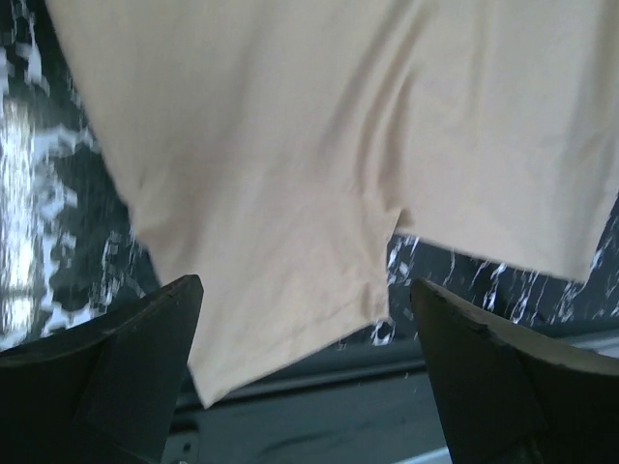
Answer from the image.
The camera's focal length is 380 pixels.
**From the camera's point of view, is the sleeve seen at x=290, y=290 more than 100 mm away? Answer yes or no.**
yes

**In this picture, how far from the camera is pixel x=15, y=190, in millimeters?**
approx. 203 mm

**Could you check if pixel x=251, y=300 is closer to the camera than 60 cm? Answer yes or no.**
yes

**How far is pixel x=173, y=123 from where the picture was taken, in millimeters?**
approx. 229 mm

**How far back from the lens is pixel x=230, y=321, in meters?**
approx. 0.287 m

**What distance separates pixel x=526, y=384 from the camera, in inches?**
approx. 2.7 in

